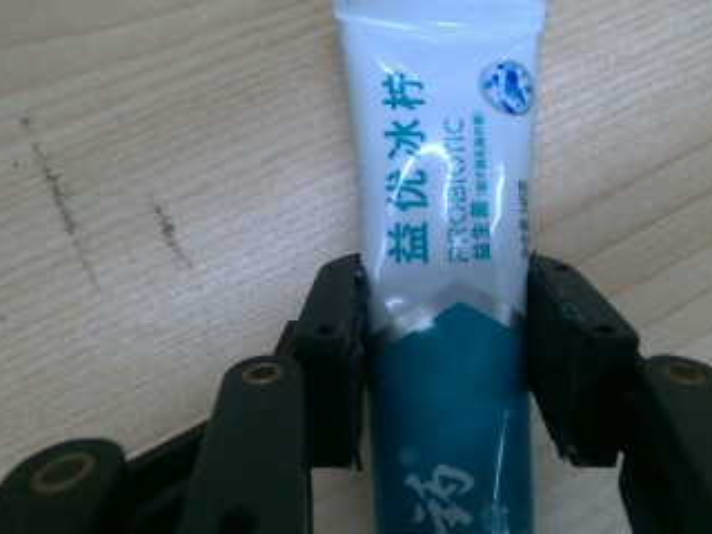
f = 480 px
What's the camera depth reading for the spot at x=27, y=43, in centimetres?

11.9cm.

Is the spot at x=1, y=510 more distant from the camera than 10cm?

No.

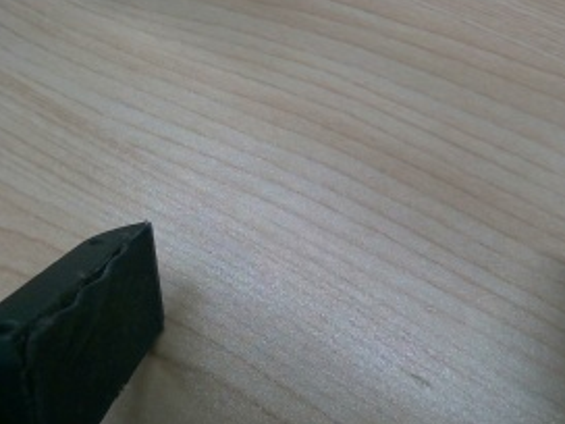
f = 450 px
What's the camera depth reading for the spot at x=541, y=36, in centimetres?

12.5cm.

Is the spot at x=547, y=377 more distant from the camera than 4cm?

Yes.

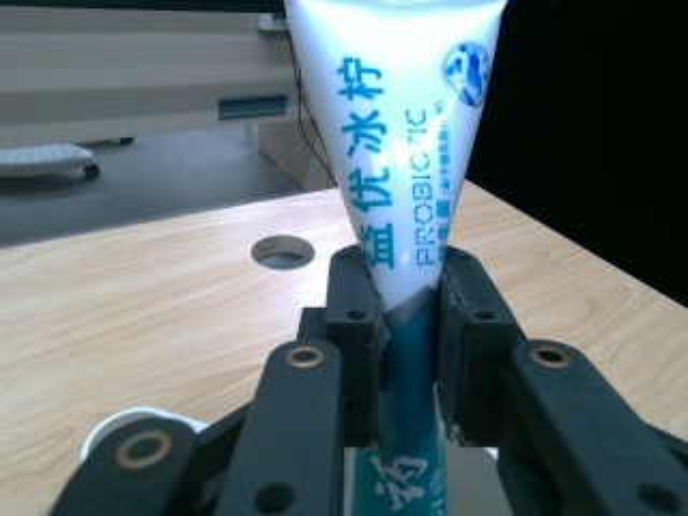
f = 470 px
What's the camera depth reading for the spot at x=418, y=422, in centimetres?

9.2cm.

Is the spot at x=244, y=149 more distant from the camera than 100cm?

Yes.

